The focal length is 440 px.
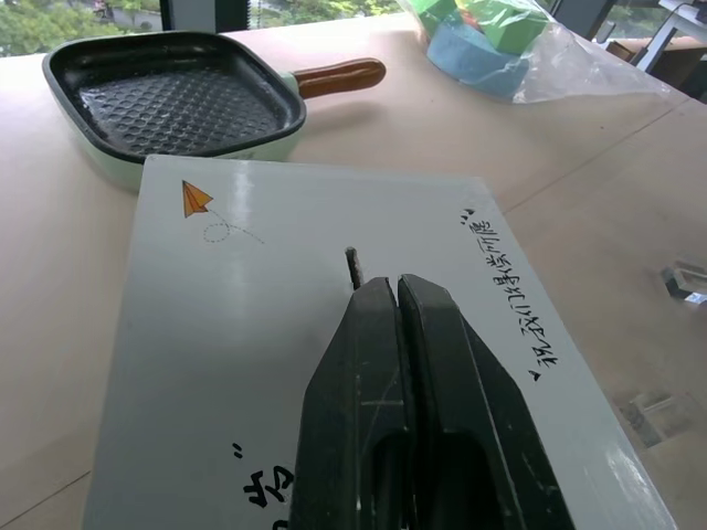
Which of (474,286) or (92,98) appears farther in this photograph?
(92,98)

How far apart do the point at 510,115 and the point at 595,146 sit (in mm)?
113

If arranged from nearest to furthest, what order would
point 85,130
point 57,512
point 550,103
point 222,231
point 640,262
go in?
1. point 222,231
2. point 57,512
3. point 85,130
4. point 640,262
5. point 550,103

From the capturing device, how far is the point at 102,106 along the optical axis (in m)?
0.335

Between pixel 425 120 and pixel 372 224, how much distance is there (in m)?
0.355

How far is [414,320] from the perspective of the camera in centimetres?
7.6

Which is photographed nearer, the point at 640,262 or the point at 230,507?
the point at 230,507

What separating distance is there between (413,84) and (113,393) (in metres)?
0.495

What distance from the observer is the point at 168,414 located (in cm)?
9.1

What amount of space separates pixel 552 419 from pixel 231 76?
0.396 metres

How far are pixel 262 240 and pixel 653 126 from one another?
0.693 metres

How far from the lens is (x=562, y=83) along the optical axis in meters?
0.606

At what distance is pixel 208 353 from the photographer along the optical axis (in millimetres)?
101

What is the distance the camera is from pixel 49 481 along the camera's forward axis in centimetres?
18.8

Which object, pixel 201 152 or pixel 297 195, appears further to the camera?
pixel 201 152

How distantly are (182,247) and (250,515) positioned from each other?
6.9 centimetres

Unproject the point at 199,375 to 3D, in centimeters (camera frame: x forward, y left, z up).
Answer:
(9.7, 3.5, -2.5)

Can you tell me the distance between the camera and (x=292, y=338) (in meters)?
0.109

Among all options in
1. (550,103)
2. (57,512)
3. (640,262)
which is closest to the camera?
(57,512)

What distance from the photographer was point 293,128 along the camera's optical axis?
0.334m

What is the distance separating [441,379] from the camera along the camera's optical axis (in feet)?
0.209

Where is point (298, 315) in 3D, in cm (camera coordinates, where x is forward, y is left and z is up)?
(11.3, 1.4, -1.3)

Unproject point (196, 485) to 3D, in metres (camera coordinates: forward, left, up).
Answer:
(0.084, 0.031, -0.043)
